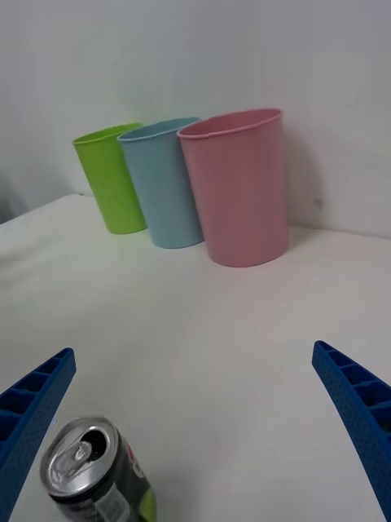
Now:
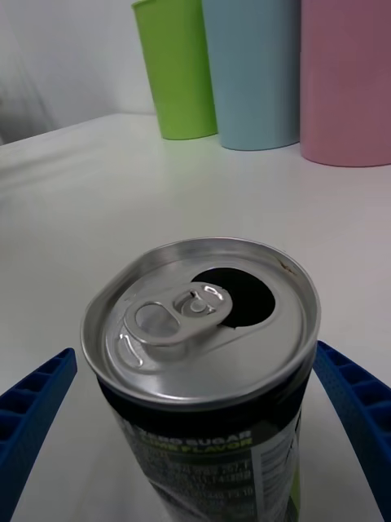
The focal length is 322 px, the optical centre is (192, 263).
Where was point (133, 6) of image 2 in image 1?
[74, 144]
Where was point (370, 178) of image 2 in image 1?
[245, 279]
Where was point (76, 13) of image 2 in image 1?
[27, 115]
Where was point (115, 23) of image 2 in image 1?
[62, 127]
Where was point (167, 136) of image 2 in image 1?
[111, 230]
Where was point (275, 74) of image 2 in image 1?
[179, 199]
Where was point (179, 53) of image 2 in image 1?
[111, 175]
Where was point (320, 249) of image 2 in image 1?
[198, 350]
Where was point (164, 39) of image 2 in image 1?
[99, 167]
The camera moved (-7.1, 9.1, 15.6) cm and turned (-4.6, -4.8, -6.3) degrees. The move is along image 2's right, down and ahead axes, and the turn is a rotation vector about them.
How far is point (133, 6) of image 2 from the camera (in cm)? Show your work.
Same point in image 1: (74, 144)
Lens distortion: too large to triangulate
Depth by eye ≈ 52.5 cm
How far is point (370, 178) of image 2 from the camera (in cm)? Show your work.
Same point in image 1: (245, 279)
Lens distortion: small
Without the rotation = (245, 279) rotated by (4.6, 4.8, 6.3) degrees = (272, 261)
Shift in x = 272 − 370 = -98 px
Pixels from centre = 272 − 192 = 80 px
Depth = (focal length × move right − pixels from centre × move ahead) / shift = (322 × (-7.1) − 80 × 15.6) / (-98) = (-2286.2 − 1248) / (-98) = -3534.2 / (-98) = 36.1 cm
